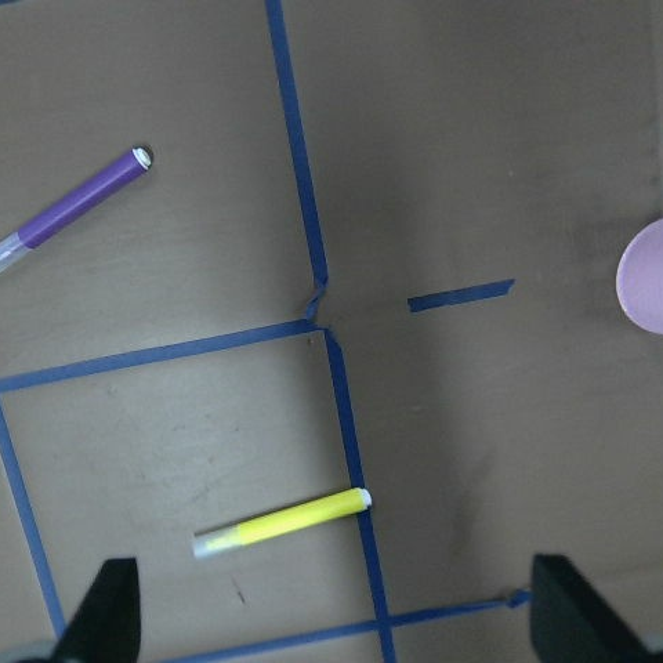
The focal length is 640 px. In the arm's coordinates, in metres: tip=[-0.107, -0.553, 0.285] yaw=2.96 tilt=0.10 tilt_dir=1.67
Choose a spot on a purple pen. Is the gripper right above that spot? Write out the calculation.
Purple pen: pixel (136, 162)
Where the gripper would land: (294, 334)
Error right in the image ≈ -0.100 m
Error up in the image ≈ 0.115 m
Image right, in the arm's axes = (cos(yaw), sin(yaw)) = (cos(2.96), sin(2.96)) = (-0.984, 0.181)
Image up, in the arm's axes = (-sin(yaw), cos(yaw)) = (-0.181, -0.984)
Move = error right × image right + error up × image up = -0.100 × (-0.984, 0.181) + 0.115 × (-0.181, -0.984) = (0.078, -0.131) m
Target = tip + move = (-0.107, -0.553) + (0.078, -0.131) = (-0.029, -0.684) m
Distance to move = √(0.078² + (-0.131)²) = 0.152 m
Lined up (within 0.02 m)? 0.152 ≥ 0.02, so no
